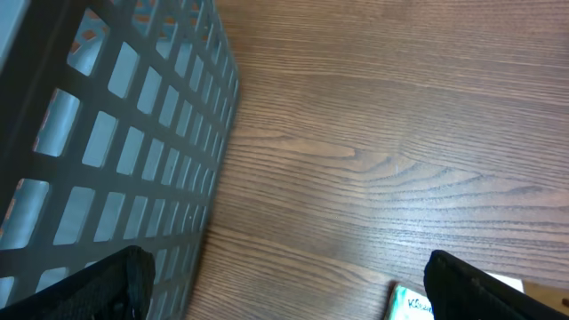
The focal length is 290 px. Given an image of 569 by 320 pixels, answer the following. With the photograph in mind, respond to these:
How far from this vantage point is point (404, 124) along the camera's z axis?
1.061 feet

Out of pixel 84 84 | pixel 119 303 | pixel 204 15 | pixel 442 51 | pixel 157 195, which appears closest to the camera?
pixel 119 303

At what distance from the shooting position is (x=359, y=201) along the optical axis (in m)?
0.31

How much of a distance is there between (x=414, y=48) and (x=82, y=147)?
0.35 m

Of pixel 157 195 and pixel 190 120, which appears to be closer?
pixel 157 195

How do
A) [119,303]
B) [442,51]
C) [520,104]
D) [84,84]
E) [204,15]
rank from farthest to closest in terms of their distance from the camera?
[442,51], [520,104], [204,15], [84,84], [119,303]

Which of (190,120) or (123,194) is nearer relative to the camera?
(123,194)

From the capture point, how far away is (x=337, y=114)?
33.9 centimetres

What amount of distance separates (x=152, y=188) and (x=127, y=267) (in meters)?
0.12

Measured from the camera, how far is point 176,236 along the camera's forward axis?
0.813 feet

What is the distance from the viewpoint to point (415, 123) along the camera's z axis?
12.67 inches

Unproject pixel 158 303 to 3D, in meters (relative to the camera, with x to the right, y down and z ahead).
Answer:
(-0.103, 0.116, 0.233)

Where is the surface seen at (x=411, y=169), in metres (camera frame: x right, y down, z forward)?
(0.136, 0.009, 0.312)

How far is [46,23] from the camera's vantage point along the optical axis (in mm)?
106

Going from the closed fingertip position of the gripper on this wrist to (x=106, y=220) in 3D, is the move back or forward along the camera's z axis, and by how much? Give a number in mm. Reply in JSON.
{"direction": "forward", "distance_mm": 61}

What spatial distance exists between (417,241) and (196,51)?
275 millimetres

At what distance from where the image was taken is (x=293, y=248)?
0.31 m

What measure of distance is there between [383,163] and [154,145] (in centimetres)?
23.3

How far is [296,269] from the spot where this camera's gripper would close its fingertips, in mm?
229

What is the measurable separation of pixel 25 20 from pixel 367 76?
1.025 feet

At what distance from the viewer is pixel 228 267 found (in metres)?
0.32

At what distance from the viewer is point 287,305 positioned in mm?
302

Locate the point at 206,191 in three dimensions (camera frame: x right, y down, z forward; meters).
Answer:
(-0.082, 0.032, 0.303)

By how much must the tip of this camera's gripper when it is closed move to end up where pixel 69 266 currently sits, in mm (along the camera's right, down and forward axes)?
(-101, 16, 40)

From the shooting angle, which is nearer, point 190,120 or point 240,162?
point 190,120

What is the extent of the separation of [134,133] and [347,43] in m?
0.28

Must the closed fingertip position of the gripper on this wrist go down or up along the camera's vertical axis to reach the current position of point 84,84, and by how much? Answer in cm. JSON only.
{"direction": "up", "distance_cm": 6.8}
